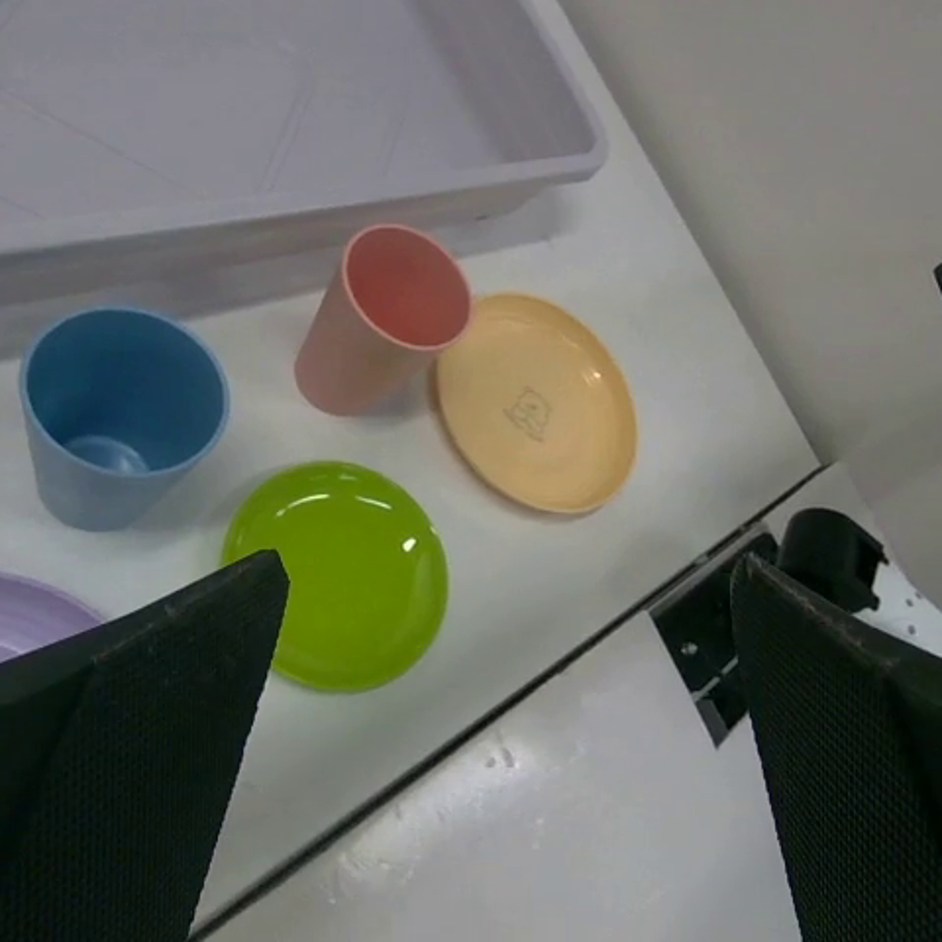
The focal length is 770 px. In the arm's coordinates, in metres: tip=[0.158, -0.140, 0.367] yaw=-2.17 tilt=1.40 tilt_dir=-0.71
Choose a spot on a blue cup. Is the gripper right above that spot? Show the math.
Blue cup: at (108, 409)
Where the gripper would land: (159, 762)
Gap right in the picture ≈ -0.074 m
Gap up in the picture ≈ 0.179 m
Picture right, in the arm's axes = (cos(yaw), sin(yaw)) = (cos(-2.17), sin(-2.17)) = (-0.564, -0.826)
Picture up, in the arm's axes = (-sin(yaw), cos(yaw)) = (0.826, -0.564)
Move = gap right × picture right + gap up × picture up = -0.074 × (-0.564, -0.826) + 0.179 × (0.826, -0.564) = (0.190, -0.040) m
Target = tip + move = (0.158, -0.140) + (0.190, -0.040) = (0.348, -0.180) m
Length of the move = √(0.190² + (-0.040)²) = 0.194 m
Lined up (within 0.02 m)? 0.194 ≥ 0.02, so no
